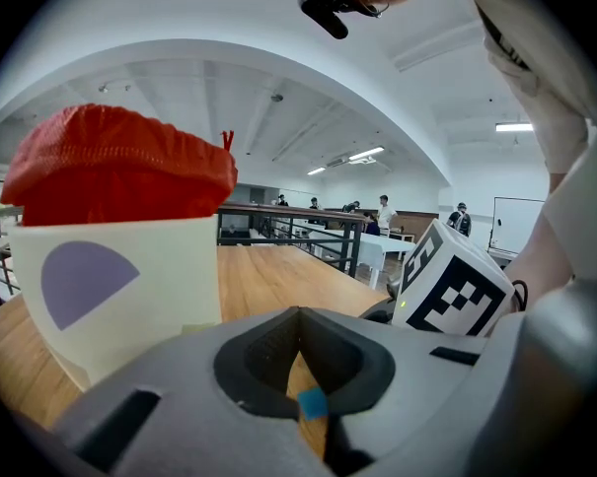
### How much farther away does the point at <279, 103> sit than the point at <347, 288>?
7.6 feet

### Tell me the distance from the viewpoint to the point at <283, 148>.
15.8 feet

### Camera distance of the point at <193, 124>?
10.8 feet

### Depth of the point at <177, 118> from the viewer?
9.3 feet

